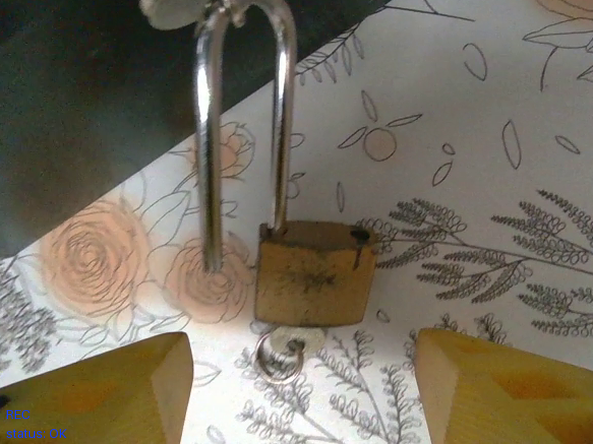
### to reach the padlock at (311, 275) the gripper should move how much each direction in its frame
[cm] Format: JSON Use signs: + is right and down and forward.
{"right_cm": 0.2, "down_cm": -1.4, "forward_cm": 1.1}

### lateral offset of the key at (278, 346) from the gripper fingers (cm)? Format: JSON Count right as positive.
{"right_cm": -0.7}

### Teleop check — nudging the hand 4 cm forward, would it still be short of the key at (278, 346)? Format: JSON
{"answer": false}

